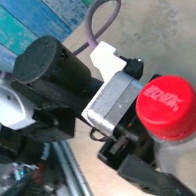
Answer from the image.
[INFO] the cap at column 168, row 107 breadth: 1 inch
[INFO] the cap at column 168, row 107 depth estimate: 4 inches
